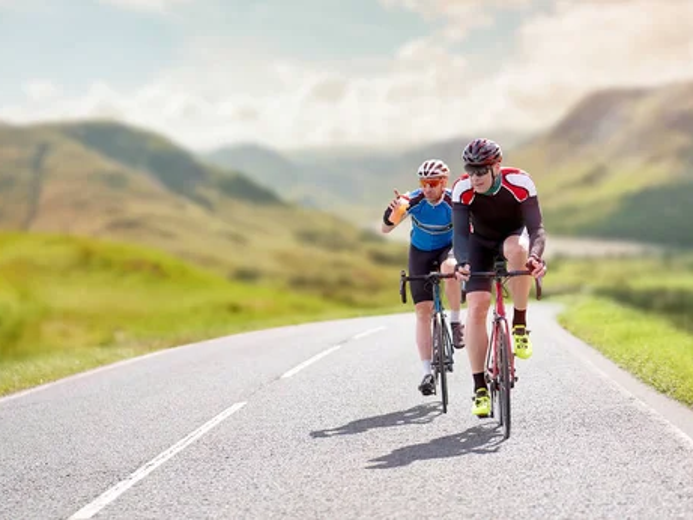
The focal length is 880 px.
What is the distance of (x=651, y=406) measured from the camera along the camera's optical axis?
907 cm

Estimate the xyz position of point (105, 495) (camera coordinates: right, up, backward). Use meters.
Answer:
(-1.76, -1.72, -6.47)

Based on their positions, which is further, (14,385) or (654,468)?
(14,385)

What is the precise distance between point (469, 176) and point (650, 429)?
9.33 ft

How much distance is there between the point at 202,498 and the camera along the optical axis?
6.25 metres

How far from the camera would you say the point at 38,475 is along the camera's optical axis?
7.23m

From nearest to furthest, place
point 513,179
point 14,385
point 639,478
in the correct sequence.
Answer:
point 639,478 → point 513,179 → point 14,385

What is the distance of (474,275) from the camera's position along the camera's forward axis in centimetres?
780

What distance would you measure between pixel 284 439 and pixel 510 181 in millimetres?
3144

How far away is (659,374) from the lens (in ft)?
35.7

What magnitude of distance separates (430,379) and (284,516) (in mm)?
4030

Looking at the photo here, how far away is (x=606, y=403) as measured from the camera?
9265 mm

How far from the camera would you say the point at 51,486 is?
685 cm

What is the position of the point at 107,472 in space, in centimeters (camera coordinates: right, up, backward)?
(-194, -173, -718)

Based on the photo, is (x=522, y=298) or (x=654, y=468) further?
(x=522, y=298)

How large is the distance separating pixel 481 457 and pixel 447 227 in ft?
10.8

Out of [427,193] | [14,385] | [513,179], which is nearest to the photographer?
[513,179]

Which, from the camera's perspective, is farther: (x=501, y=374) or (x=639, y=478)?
(x=501, y=374)

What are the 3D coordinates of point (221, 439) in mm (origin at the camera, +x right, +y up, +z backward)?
(-1172, -1690, -8284)

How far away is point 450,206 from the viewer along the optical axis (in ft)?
31.4

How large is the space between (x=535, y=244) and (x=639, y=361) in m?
5.44

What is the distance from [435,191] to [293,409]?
2.86 meters

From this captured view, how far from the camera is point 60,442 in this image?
336 inches
